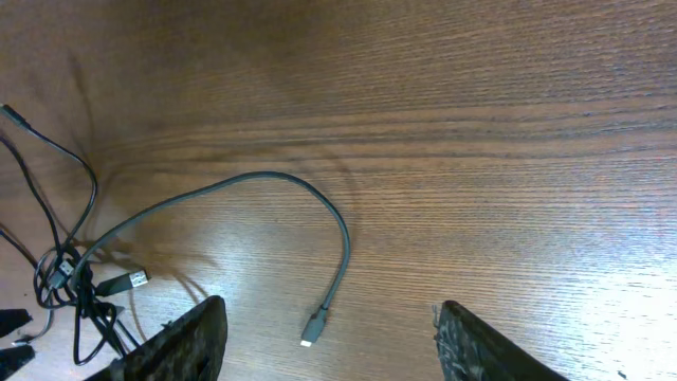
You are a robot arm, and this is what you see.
In the wrist camera image, what side-to-side and up-down translation aligns the tool tip with the small plug located at <313, 328>? Answer: left: 1.8 centimetres, down: 13.5 centimetres
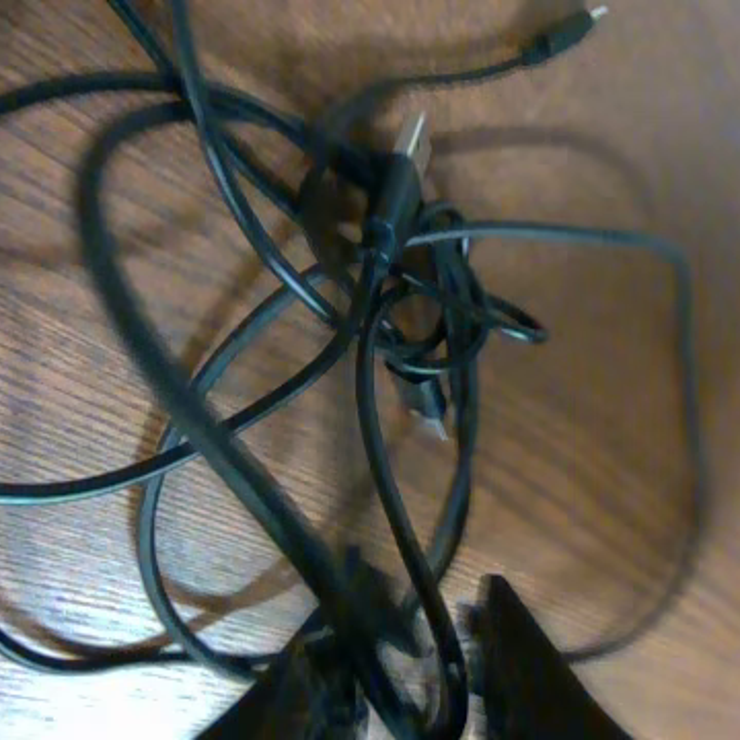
In the wrist camera image, what side-to-side and up-down translation aligns the tool tip with the small plug located at <570, 38>? Answer: right: 3.6 centimetres, up: 7.4 centimetres
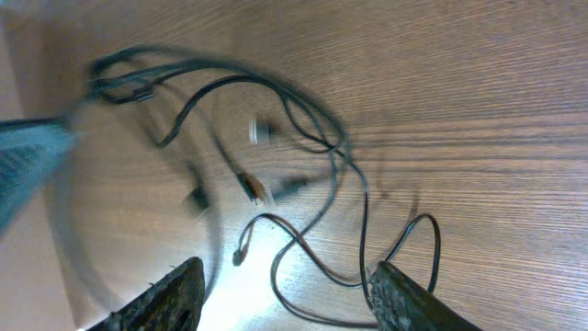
In the wrist camera image, what side-to-side and up-down translation aligns the tool tip with the blue tongue located at <38, 142>? Answer: left: 13.1 centimetres, up: 1.8 centimetres
